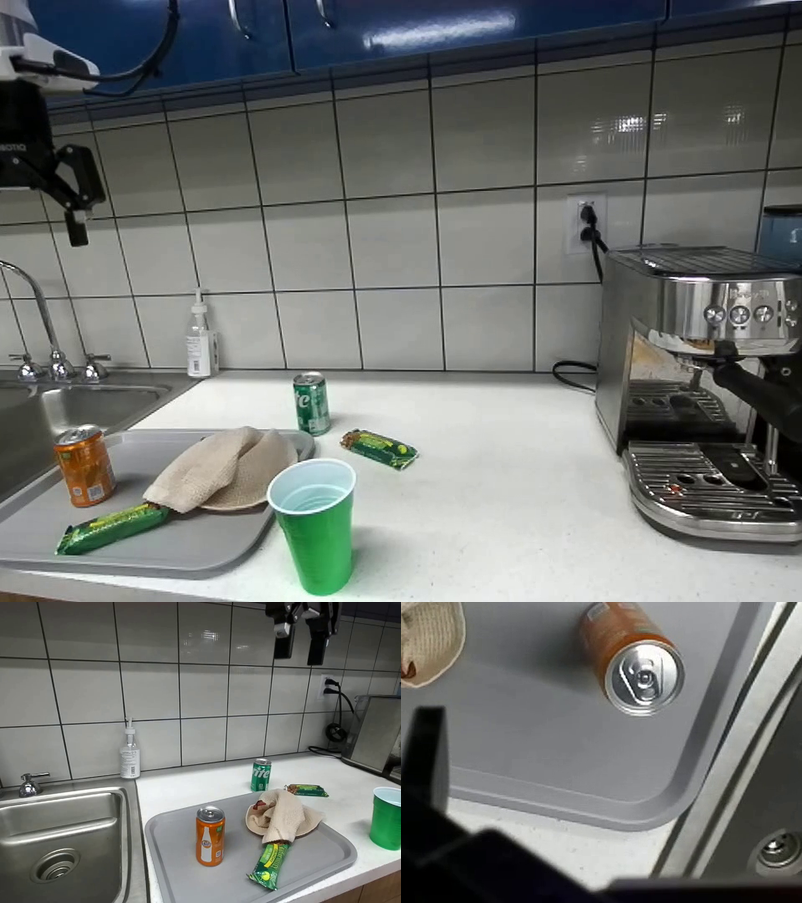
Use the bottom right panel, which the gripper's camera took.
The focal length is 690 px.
Q1. Which one's nearer, the orange can at (619, 638) or the grey tray at (591, 783)?
A1. the orange can

Q2. If you measured straight from the orange can at (619, 638) to the grey tray at (591, 783) with a ruler, what would you get, in mm? Write numbers in words.
A2. one hundred eighty-six millimetres

Q3. How much jaw opening does the orange can at (619, 638) require, in mm? Write numbers in words.
A3. fifty-two millimetres

